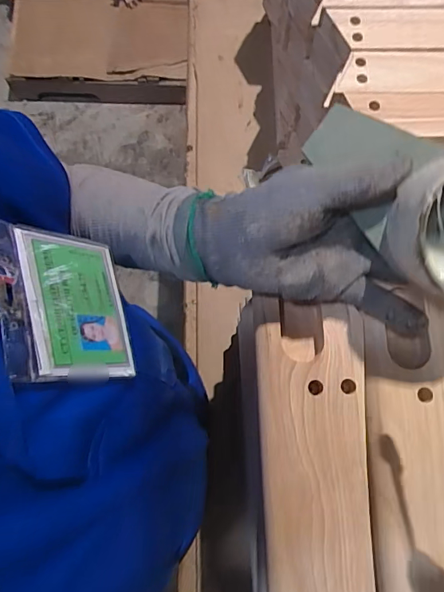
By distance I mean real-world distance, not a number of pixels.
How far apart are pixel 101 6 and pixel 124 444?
5.986 ft

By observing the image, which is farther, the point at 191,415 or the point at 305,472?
the point at 191,415

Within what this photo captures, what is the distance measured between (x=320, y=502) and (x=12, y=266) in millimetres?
235

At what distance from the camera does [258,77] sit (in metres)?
0.721

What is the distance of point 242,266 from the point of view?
27.0cm

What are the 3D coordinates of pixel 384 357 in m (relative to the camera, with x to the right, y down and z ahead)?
(0.112, 0.043, 0.297)

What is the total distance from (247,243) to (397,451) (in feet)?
0.551

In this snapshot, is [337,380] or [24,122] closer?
[337,380]

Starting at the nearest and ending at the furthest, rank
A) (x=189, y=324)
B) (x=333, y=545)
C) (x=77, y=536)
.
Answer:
1. (x=77, y=536)
2. (x=333, y=545)
3. (x=189, y=324)

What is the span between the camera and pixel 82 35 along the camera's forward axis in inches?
66.38

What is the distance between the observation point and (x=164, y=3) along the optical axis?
1591mm

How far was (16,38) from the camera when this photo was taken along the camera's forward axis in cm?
170.8

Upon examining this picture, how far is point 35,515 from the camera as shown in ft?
0.719

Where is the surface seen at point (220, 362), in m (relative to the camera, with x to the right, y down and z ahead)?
(-0.002, 0.091, 0.590)

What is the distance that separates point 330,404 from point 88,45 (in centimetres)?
184.4

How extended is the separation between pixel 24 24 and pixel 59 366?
190.5 centimetres

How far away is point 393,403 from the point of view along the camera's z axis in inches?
11.37

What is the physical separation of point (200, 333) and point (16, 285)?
0.372 m

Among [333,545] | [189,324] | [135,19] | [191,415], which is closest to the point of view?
[333,545]

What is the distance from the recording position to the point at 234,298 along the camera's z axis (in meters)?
0.609

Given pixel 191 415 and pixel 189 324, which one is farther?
pixel 189 324

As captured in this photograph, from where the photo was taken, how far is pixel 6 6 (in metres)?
1.692

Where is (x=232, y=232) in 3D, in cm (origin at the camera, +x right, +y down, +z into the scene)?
(0.6, -3.7, 26.0)
